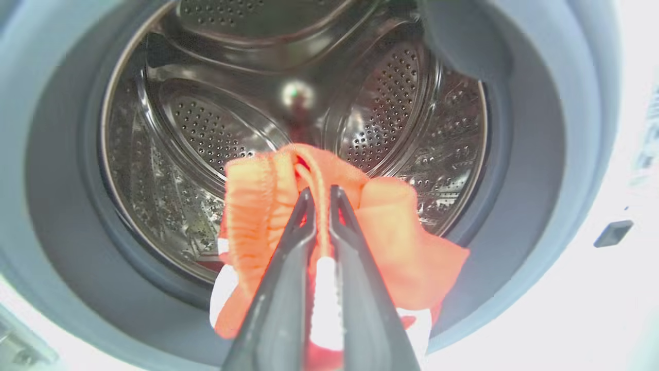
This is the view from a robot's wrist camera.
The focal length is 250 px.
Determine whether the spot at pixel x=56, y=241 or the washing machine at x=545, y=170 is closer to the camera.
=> The closer one is the spot at pixel x=56, y=241.
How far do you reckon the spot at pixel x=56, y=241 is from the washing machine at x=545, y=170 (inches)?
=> About 11.6 inches apart.
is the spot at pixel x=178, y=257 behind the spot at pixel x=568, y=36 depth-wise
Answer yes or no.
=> yes
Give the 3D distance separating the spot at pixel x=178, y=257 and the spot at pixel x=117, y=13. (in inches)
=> Looks like 8.5 inches.
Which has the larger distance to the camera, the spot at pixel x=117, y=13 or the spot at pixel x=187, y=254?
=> The spot at pixel x=187, y=254, by depth.
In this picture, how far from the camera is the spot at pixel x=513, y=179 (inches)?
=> The spot at pixel x=513, y=179 sits about 7.7 inches away.
